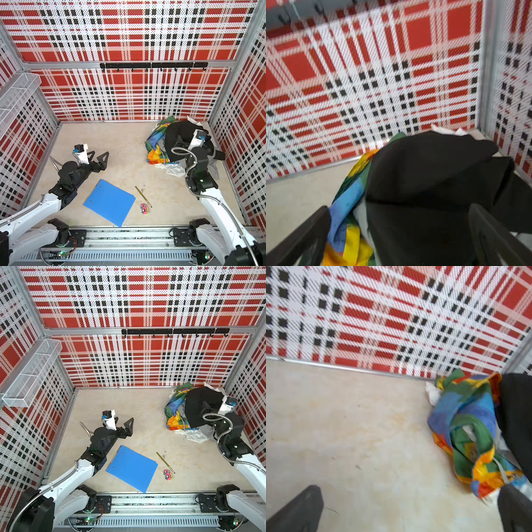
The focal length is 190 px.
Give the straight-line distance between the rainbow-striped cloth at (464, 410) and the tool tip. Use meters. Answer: 0.323
